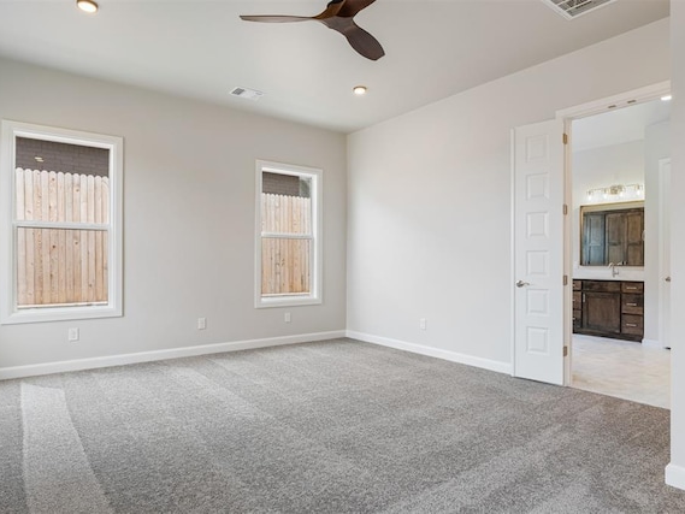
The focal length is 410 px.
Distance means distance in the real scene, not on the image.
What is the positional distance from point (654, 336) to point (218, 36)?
20.9 ft

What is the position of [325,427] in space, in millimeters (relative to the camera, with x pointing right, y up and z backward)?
(-112, -1147, -2774)

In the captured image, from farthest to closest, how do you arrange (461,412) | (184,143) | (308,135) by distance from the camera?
1. (308,135)
2. (184,143)
3. (461,412)

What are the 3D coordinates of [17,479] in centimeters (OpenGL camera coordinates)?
(-165, -113, -213)

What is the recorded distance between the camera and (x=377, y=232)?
223 inches

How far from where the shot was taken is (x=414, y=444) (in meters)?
2.50

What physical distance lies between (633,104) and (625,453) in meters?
2.67

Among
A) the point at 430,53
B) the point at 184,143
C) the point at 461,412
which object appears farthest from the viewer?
the point at 184,143

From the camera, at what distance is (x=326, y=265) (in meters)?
6.00

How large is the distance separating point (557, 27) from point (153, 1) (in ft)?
9.95

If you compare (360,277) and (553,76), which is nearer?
(553,76)

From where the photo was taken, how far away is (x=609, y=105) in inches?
134

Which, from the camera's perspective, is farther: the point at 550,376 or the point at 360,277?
the point at 360,277

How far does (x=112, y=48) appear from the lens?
3.64 meters

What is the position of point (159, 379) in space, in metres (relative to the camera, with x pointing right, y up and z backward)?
(-1.71, -1.15, -3.91)

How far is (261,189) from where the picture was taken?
18.0 ft

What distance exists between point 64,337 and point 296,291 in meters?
2.73

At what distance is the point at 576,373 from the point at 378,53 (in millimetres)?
3597

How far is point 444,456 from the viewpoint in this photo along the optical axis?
234cm

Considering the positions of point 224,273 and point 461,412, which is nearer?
point 461,412

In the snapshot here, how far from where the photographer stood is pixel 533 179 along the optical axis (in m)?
3.84

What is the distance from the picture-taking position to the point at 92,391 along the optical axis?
3.54 m

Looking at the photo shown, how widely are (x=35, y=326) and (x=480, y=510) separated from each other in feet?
13.9
